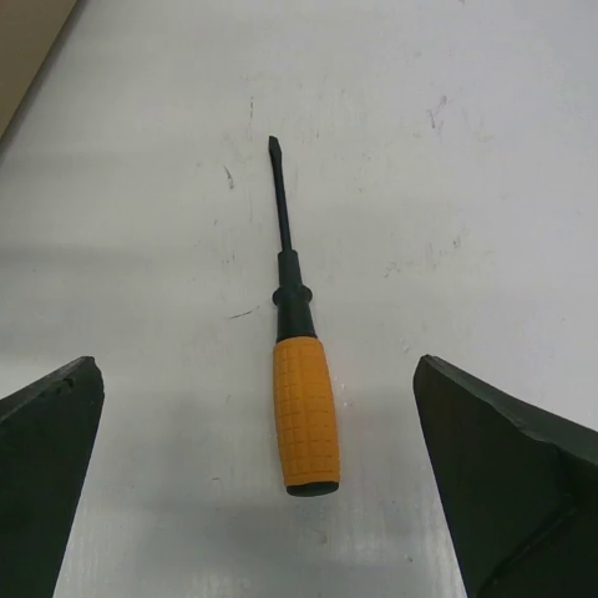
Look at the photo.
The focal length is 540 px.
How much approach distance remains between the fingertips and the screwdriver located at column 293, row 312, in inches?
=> Approx. 2.1 in.
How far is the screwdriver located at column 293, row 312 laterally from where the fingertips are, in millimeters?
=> 12 mm to the right.
